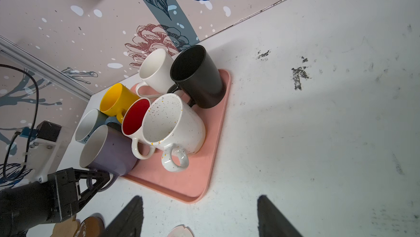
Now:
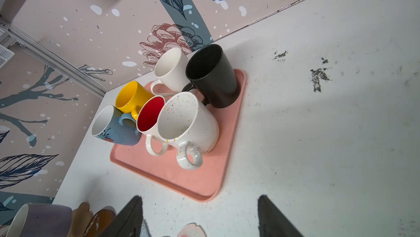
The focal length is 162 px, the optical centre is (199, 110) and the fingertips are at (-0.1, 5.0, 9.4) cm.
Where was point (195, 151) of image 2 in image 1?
[182, 153]
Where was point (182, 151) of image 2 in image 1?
[167, 154]
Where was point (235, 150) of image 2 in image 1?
[221, 150]
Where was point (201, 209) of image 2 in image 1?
[189, 210]
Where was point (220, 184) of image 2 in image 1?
[207, 184]
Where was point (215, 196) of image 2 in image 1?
[202, 196]
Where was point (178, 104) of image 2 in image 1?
[163, 106]
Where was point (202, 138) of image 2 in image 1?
[188, 139]
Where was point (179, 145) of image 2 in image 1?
[164, 148]
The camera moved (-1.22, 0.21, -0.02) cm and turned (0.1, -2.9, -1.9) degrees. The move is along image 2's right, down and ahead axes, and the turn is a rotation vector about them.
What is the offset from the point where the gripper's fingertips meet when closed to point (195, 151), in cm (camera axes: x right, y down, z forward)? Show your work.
In image 1: (182, 153)
Lens distortion: small
Without the rotation = (182, 153) rotated by (-0.1, 2.9, 1.9) degrees = (189, 153)
Disparity in x = 189 - 195 = -6 px, too small to triangulate
Depth by eye ~ 26.6 cm
Right of the camera ~ -0.7 cm
Down from the camera ~ 6.3 cm
Offset = (right, down, depth) - fingertips = (-0.7, 6.3, 26.6) - (-0.1, 5.0, 9.4) = (-0.6, 1.3, 17.2) cm
Between the fingers? no
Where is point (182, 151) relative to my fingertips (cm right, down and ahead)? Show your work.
In image 1: (167, 154)
Lens distortion: small
Without the rotation = (167, 154) rotated by (-0.1, 2.9, 1.9) degrees = (174, 153)
Disparity in x = 174 - 182 = -8 px, too small to triangulate
Depth by eye ~ 23.9 cm
Right of the camera ~ -2.6 cm
Down from the camera ~ 5.6 cm
Offset = (right, down, depth) - fingertips = (-2.6, 5.6, 23.9) - (-0.1, 5.0, 9.4) = (-2.5, 0.6, 14.5) cm
Between the fingers? no
